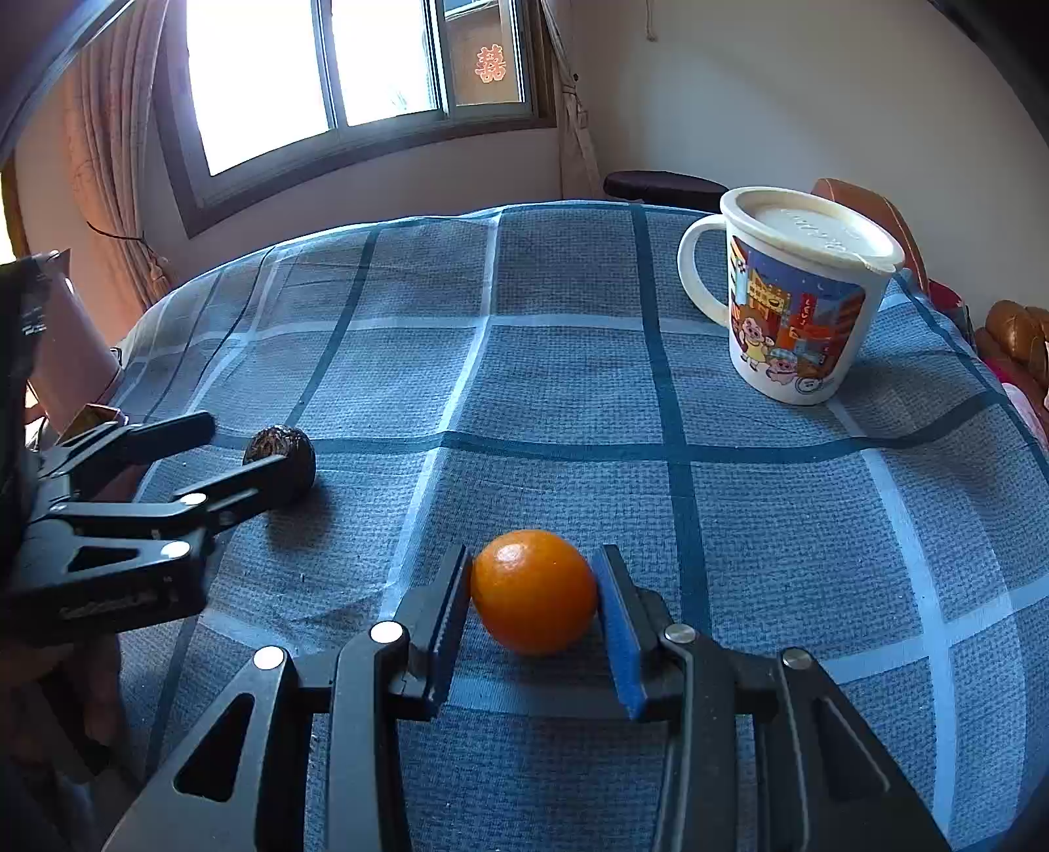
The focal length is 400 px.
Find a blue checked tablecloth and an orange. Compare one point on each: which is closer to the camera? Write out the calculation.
Blue checked tablecloth: pixel (564, 406), depth ~ 19.2 cm
Orange: pixel (534, 591), depth ~ 9.9 cm
Comparison: 9.9 < 19.2
Answer: orange
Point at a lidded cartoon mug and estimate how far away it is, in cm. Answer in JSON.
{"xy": [796, 295], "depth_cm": 13.5}
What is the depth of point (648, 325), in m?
0.232
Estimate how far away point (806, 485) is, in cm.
14.6
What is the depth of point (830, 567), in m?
0.118
